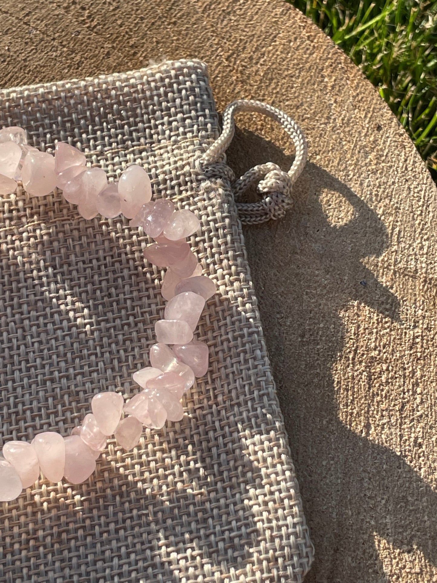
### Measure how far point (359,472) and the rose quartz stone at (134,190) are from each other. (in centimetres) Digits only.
7.1

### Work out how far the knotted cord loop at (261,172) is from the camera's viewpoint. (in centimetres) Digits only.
19.2

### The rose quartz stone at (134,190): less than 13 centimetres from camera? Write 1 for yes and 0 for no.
0

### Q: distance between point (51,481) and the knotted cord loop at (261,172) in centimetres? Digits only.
7.6

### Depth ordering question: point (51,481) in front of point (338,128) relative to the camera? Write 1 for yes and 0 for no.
1

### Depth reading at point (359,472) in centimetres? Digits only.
17.8

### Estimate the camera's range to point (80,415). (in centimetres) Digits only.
17.7

